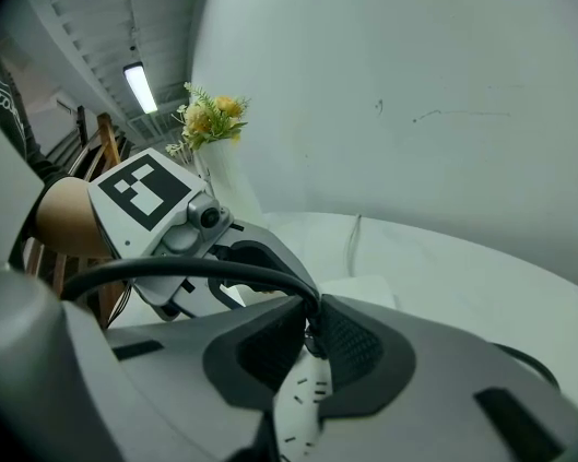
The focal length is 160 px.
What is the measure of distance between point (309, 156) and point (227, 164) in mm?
217

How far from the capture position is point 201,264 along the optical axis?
76 millimetres

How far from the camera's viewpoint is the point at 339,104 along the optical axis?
26.3 cm

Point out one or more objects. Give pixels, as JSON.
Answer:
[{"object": "white strip", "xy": [302, 402]}, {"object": "plug", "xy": [311, 342]}]

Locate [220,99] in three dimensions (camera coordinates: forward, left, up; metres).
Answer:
(0.255, 0.142, 0.250)

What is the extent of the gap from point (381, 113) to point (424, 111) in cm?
7.3

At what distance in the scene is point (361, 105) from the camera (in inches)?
9.01

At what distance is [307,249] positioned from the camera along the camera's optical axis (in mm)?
304

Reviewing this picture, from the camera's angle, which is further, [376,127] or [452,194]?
[376,127]

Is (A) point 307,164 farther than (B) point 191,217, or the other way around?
(A) point 307,164

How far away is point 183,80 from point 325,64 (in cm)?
288.2

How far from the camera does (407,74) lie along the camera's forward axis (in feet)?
0.459

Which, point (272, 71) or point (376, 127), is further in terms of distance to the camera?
point (272, 71)

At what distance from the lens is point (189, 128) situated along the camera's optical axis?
0.874ft

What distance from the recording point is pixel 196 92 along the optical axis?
22.4 cm

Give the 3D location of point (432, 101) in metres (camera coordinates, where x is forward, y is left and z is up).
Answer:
(0.136, -0.197, 0.179)

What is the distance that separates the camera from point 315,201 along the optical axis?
493 mm

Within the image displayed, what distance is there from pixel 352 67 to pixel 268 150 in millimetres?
434
